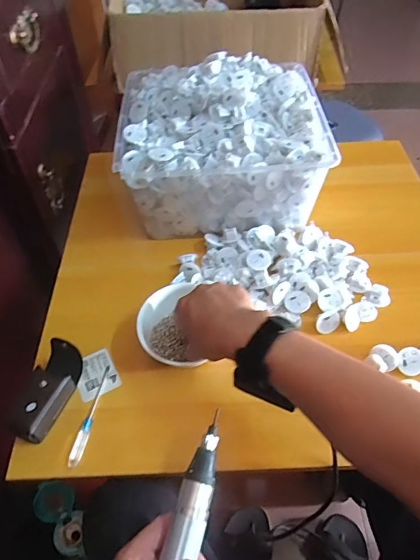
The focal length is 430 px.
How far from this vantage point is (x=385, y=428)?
31.3 centimetres

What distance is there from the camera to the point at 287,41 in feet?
2.69

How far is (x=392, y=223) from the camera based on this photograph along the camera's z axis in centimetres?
69.2

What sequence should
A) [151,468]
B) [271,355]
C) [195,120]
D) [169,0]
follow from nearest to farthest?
1. [271,355]
2. [151,468]
3. [195,120]
4. [169,0]

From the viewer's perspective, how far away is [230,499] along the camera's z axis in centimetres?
86.6

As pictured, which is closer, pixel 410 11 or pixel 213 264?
pixel 213 264

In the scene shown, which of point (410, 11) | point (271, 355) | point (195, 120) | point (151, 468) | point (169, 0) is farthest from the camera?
point (410, 11)

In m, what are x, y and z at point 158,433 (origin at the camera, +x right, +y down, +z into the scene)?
(-0.058, 0.174, 0.491)

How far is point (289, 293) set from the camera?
583 millimetres

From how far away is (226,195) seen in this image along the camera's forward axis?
59.6 cm

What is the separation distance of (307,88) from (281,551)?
815 mm

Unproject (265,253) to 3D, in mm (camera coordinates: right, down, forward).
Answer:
(76, -36, 600)

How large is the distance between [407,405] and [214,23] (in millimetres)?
756

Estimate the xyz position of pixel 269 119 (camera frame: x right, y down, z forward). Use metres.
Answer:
(0.089, -0.239, 0.645)

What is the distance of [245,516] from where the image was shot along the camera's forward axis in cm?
86.2

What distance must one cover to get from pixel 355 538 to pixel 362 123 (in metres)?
0.98

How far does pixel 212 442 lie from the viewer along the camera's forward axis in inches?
16.88

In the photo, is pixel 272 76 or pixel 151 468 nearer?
pixel 151 468

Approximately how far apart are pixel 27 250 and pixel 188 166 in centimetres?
27.3

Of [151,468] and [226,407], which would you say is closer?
[151,468]

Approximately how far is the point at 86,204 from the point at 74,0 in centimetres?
98.7

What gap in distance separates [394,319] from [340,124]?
0.75 meters

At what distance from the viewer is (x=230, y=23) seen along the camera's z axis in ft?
2.62
